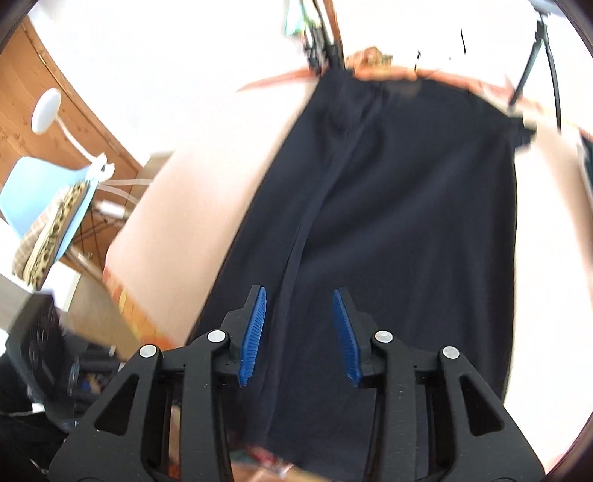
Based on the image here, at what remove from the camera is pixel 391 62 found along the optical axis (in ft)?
1.117

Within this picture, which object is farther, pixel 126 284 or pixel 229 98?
pixel 229 98

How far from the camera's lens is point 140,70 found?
1.956 ft

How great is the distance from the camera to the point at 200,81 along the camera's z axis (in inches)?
23.93

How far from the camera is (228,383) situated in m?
0.066

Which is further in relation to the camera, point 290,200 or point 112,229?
point 112,229

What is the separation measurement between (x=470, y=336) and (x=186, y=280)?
295 millimetres

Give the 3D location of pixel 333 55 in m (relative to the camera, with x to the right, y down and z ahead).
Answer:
(0.076, -0.382, 0.360)

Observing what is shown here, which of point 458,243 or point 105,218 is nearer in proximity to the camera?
point 458,243

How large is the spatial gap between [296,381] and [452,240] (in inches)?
5.83

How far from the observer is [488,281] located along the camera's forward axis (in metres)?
0.119

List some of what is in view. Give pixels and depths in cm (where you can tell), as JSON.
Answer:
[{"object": "blue chair", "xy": [43, 192]}, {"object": "wide dark sheet", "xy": [389, 222], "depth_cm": 17.0}]

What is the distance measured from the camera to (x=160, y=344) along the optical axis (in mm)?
238

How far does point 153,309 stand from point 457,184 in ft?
1.247

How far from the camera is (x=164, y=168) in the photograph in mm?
452

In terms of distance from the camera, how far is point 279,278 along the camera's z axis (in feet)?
0.595

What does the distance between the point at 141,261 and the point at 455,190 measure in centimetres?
43.0

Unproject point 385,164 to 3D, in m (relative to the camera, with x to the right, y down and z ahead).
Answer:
(0.085, -0.072, 0.201)
